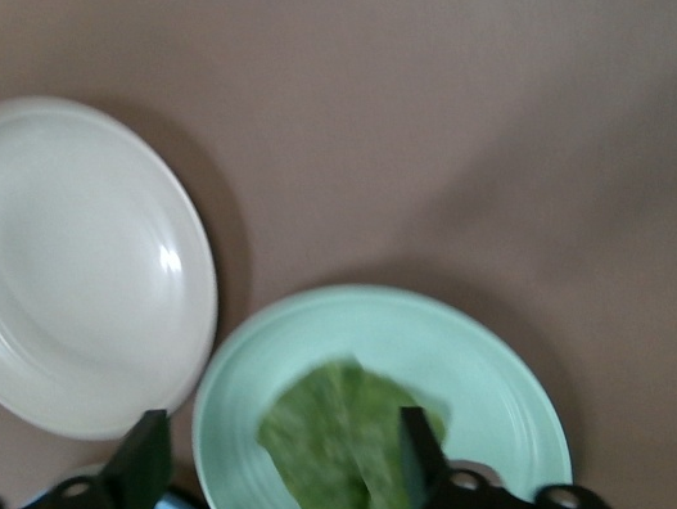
* **depth gap point (80, 373) vs the mint plate seen at (477, 363) (meters):** 0.054
* **point (132, 73) z-depth (meters):** 0.267
* **the lettuce seen at (341, 445) observed depth (meters):** 0.252
* **more remote of point (554, 55) and point (135, 494):** point (554, 55)
* **point (613, 325) z distance from camera (meters):** 0.246
* **distance camera to point (599, 433) (meters):** 0.258
